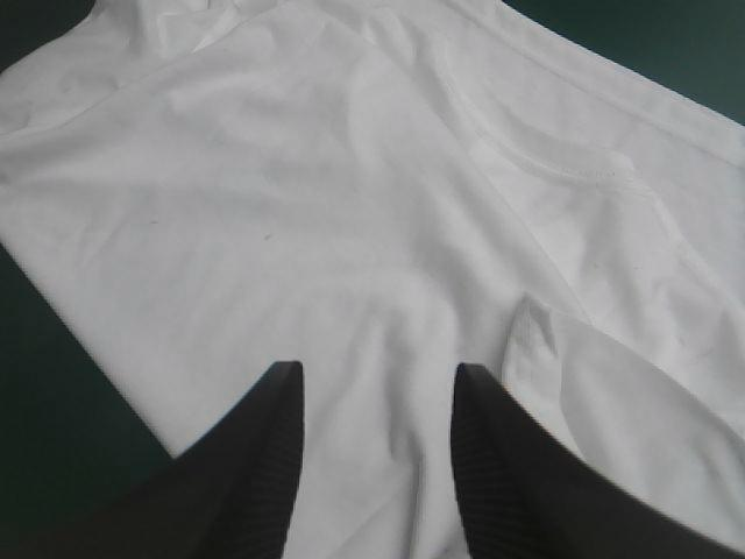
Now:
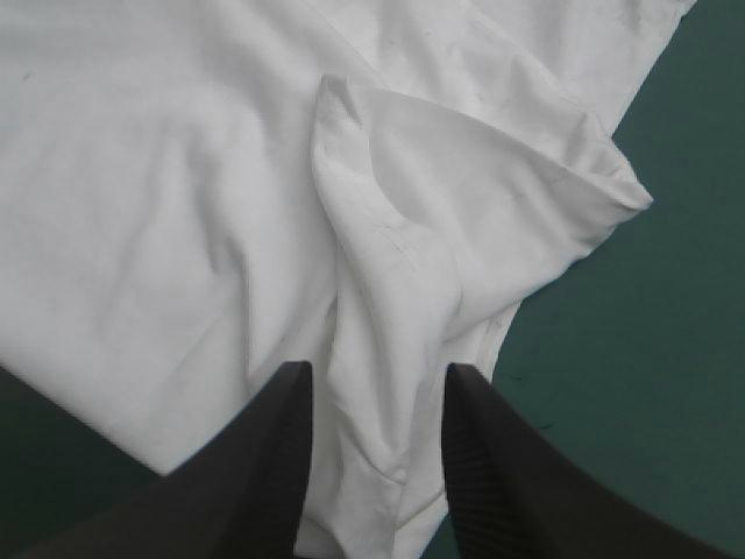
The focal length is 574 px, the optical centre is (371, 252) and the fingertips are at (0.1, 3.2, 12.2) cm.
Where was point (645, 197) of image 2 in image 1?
out of view
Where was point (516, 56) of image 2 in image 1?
[726, 308]
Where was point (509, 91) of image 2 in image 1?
[714, 341]
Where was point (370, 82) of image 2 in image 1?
[571, 310]
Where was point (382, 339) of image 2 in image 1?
out of view
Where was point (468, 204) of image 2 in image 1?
[656, 465]
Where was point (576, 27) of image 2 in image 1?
out of view
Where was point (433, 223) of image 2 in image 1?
[616, 472]
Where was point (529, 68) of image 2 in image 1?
[739, 324]
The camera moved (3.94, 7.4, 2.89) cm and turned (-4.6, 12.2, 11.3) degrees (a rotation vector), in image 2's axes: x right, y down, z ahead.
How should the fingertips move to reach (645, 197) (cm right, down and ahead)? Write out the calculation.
Same point in image 1: out of view, so can't triangulate
Depth by eye ≈ 26.8 cm
Right of the camera = (x - centre x) * depth / focal length = (645 - 371) * 26.8 / 574 = 12.8 cm
Down from the camera = (y - centre y) * depth / focal length = (197 - 252) * 26.8 / 574 = -2.6 cm
From the fingertips = (right, down, depth) - fingertips = (12.8, -2.6, 26.8) - (0.1, 3.2, 12.2) = (12.7, -5.8, 14.6) cm
Is that point where the fingertips would close? no
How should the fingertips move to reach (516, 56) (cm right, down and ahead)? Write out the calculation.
Same point in image 1: (726, 308)
Lens distortion: small
Without the rotation = (726, 308) rotated by (4.6, -12.2, -11.3) degrees = (575, 206)
Parallax in y = 206 - 56 = 150 px
Pixels from centre = 206 - 252 = -46 px
Depth = (focal length * move down - pixels from centre * move ahead) / parallax = (574 * 7.4 - (-46) * 2.89) / 150 = (4247.6 - (-132.94)) / 150 = 4380.54 / 150 = 29.2 cm
Right of the camera = (x - centre x) * depth / focal length = (516 - 371) * 29.2 / 574 = 7.4 cm
Down from the camera = (y - centre y) * depth / focal length = (56 - 252) * 29.2 / 574 = -10.0 cm
From the fingertips = (right, down, depth) - fingertips = (7.4, -10.0, 29.2) - (0.1, 3.2, 12.2) = (7.3, -13.2, 17.0) cm
Is that point where the fingertips would close? no
